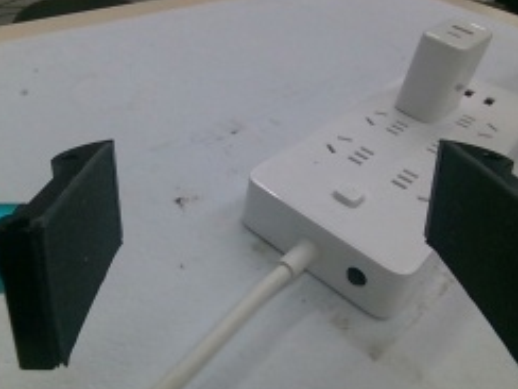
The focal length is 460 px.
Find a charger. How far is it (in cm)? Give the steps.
Location: (444, 71)
Endpoints: (416, 117), (464, 22)
Span in the image = sqrt((464 - 416)^2 + (117 - 22)^2) = 106 px
Physical span: about 6.4 cm
Distance = focal length * physical span / span in the image = 460 * 6.4 / 106 = 27.8 cm
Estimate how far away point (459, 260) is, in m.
0.097
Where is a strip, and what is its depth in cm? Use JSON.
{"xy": [378, 230], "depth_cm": 19.9}
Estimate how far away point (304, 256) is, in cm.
20.0
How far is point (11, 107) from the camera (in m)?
0.304
